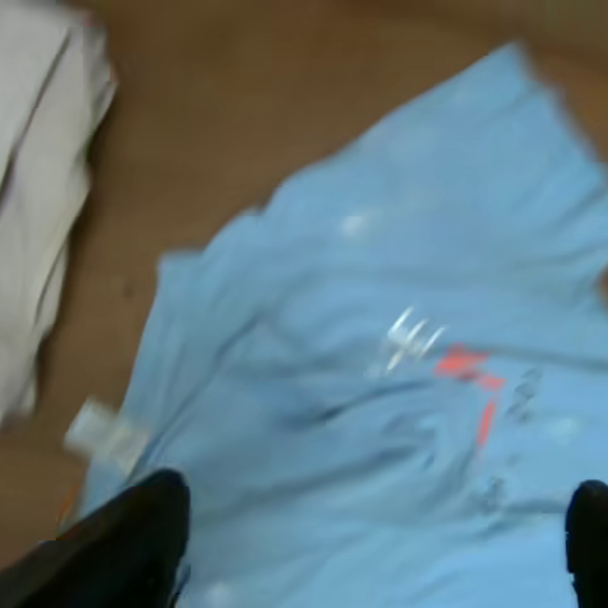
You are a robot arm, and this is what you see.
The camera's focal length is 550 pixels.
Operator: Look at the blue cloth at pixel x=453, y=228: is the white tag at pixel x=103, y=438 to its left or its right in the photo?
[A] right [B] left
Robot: [B]
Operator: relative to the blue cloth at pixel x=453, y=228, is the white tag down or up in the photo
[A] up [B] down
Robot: [B]
